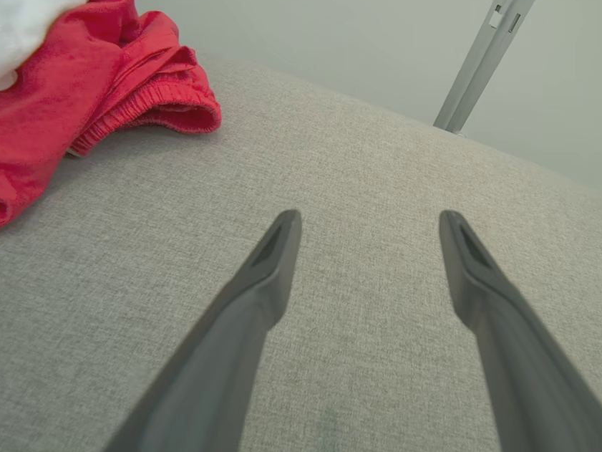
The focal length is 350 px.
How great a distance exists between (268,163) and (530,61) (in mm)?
648

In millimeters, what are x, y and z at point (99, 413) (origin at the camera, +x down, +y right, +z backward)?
(77, -82, -159)

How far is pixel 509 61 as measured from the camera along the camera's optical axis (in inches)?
24.54

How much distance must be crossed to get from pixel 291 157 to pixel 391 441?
0.21m

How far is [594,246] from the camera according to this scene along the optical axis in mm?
295

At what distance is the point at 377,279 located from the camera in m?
0.22

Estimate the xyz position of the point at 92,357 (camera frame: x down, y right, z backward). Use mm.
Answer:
(58, -91, -172)

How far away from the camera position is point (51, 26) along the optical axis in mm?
211

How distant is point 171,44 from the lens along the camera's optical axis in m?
0.26

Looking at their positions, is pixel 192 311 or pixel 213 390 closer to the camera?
pixel 213 390

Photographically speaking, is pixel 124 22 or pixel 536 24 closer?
pixel 124 22

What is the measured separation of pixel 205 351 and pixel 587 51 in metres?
0.84

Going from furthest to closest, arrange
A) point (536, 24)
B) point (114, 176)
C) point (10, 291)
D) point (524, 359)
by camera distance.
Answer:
point (536, 24) → point (114, 176) → point (10, 291) → point (524, 359)

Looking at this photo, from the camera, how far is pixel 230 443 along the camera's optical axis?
0.07 metres

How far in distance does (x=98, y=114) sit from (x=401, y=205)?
0.22 meters

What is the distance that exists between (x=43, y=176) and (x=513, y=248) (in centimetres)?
32.3

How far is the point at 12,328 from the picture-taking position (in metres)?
0.17

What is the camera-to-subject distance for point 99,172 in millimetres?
242

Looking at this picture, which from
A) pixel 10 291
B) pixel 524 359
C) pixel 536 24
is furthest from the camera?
pixel 536 24

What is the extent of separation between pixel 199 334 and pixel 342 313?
142 mm

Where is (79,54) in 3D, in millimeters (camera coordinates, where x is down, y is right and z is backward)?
(-101, -129, -216)

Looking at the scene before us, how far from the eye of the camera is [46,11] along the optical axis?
0.675ft

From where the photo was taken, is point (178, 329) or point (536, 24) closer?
point (178, 329)
